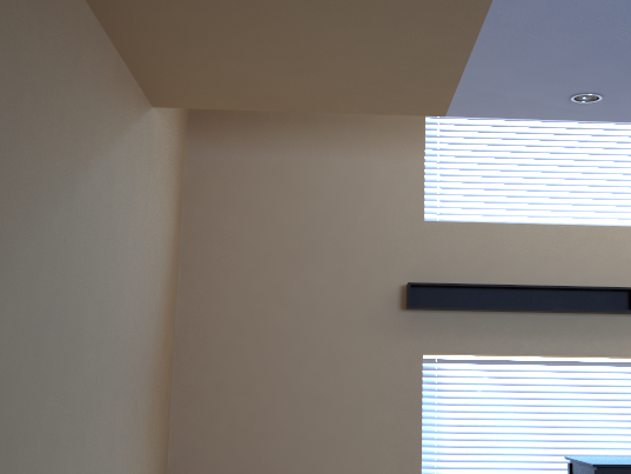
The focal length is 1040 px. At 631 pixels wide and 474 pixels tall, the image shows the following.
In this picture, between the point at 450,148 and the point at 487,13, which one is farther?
the point at 450,148

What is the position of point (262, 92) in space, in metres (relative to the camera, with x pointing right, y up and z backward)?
(-0.35, 0.97, -7.01)

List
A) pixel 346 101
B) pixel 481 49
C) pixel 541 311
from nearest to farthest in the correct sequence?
1. pixel 481 49
2. pixel 346 101
3. pixel 541 311

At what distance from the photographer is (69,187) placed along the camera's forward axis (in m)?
5.31

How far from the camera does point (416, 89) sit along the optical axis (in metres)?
6.81

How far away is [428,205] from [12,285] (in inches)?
216

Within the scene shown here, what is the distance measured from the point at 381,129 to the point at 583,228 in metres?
1.98

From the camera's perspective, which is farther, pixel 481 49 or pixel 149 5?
pixel 481 49

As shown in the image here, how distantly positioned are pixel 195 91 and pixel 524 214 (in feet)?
12.0

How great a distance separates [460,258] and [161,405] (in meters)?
2.77

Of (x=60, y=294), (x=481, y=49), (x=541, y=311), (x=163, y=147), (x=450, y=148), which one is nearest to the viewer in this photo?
(x=60, y=294)

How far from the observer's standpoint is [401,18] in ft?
18.1

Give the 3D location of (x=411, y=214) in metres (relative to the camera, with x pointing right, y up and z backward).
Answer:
(0.84, 0.19, -9.04)

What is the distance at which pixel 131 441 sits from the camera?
714 centimetres

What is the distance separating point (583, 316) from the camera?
888 cm

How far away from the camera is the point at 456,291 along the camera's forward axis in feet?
29.2

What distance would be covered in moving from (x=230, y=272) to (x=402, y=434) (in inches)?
78.5

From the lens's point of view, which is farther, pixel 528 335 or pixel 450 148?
pixel 450 148

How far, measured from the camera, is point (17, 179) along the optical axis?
4.45 meters

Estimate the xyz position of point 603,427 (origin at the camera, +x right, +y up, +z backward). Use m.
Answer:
(2.54, -1.68, -9.08)

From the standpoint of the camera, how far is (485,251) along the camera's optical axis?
898cm

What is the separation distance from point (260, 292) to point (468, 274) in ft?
5.87

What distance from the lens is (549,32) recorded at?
5620 millimetres
